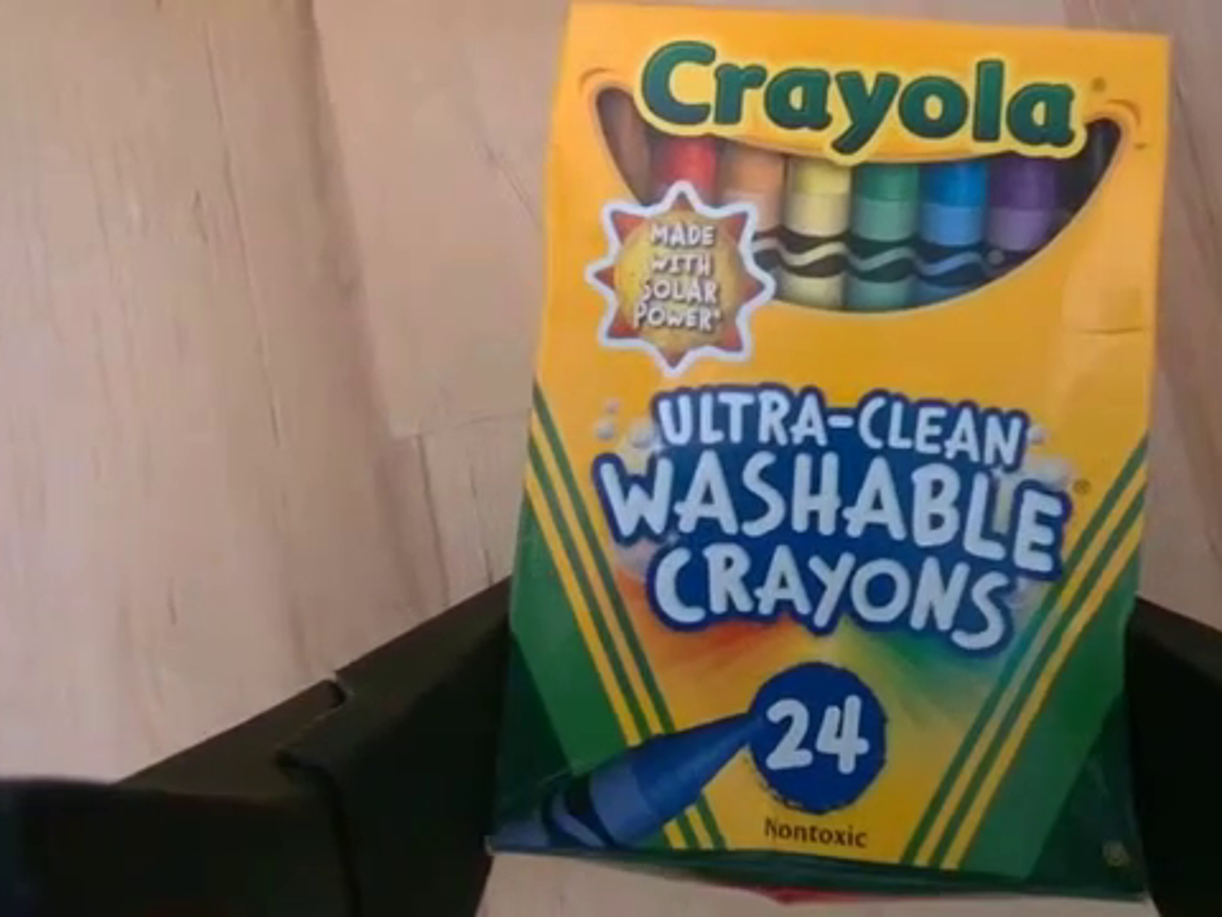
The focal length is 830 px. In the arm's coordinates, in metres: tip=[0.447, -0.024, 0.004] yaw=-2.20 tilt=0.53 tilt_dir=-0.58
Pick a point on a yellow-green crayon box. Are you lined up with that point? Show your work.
Yellow-green crayon box: at (843, 459)
Where the gripper would land: (811, 602)
Offset right in the image ≈ 0.003 m
Offset up in the image ≈ 0.016 m
Image right, in the arm's axes = (cos(yaw), sin(yaw)) = (cos(-2.20), sin(-2.20)) = (-0.589, -0.808)
Image up, in the arm's axes = (-sin(yaw), cos(yaw)) = (0.808, -0.589)
Move = offset right × image right + offset up × image up = 0.003 × (-0.589, -0.808) + 0.016 × (0.808, -0.589) = (0.011, -0.012) m
Target = tip + move = (0.447, -0.024) + (0.011, -0.012) = (0.458, -0.036) m
Distance to move = √(0.011² + (-0.012)²) = 0.016 m
Lined up (within 0.02 m)? 0.016 < 0.02, so yes
